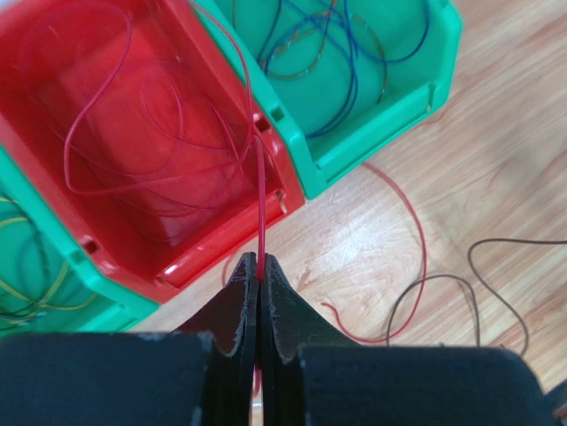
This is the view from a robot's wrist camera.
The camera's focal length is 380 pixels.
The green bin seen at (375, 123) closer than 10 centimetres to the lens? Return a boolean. false
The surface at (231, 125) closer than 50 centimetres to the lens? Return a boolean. true
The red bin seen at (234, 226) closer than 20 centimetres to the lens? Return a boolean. false
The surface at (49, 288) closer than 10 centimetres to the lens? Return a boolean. false
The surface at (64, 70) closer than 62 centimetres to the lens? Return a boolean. true
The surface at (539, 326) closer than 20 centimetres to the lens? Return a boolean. false
